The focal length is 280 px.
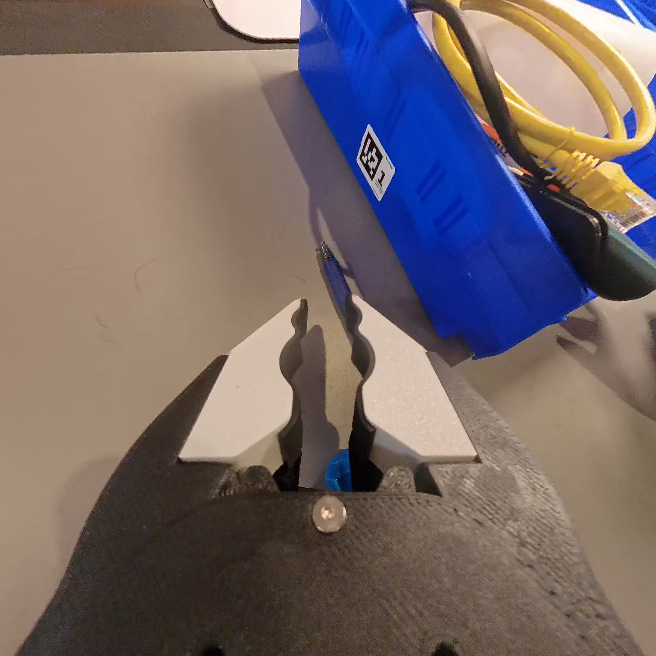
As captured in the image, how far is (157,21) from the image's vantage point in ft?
0.709

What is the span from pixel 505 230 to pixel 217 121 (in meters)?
0.213

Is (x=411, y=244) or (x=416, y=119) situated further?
(x=411, y=244)

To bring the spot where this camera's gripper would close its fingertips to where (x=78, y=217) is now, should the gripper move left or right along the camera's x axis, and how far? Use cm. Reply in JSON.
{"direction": "left", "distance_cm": 14.7}

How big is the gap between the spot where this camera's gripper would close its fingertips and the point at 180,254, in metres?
0.099

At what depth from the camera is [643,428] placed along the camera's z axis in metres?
0.230

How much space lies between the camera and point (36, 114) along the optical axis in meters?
0.172

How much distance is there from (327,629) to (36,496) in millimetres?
162

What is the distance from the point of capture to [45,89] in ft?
0.584

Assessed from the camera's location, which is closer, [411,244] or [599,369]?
[411,244]

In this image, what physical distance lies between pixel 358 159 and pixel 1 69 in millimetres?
235

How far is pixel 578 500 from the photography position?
196 millimetres

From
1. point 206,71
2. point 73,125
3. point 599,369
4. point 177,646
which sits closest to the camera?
point 177,646

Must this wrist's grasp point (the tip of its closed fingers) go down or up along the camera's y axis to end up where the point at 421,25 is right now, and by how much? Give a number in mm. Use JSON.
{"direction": "up", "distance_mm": 138}

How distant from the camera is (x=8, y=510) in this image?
12.1cm

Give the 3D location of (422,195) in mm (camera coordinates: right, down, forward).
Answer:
(56, -79, 164)

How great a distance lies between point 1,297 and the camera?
0.466 feet

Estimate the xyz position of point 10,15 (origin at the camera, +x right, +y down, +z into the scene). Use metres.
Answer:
(-0.214, -0.210, 0.185)

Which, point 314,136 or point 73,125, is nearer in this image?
point 73,125

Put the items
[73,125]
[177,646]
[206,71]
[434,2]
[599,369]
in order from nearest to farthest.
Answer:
[177,646] → [434,2] → [73,125] → [206,71] → [599,369]

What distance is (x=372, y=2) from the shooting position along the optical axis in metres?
0.142

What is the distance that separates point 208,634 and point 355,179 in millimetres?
252

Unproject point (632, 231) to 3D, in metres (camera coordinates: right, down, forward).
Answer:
(0.252, -0.080, 0.228)

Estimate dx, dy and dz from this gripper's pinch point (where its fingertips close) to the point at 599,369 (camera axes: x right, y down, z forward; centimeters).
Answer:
(23.4, 5.1, 8.4)

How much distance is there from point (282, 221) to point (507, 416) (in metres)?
0.216

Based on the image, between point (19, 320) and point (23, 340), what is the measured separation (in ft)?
0.036

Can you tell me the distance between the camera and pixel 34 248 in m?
0.152
